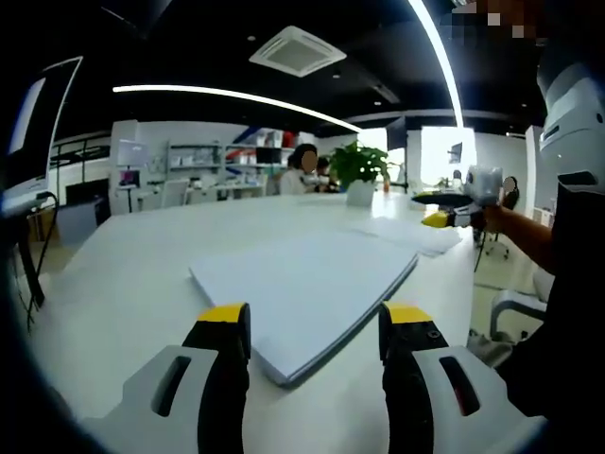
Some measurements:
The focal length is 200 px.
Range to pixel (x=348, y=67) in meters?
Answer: 2.75 meters
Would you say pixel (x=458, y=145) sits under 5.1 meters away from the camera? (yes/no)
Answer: yes
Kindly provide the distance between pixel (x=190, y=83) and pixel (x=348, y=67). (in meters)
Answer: 2.92 meters
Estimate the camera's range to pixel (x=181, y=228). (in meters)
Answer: 0.49 meters
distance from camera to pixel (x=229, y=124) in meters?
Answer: 4.81 meters
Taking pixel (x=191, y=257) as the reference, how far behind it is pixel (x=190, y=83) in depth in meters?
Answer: 2.23 meters
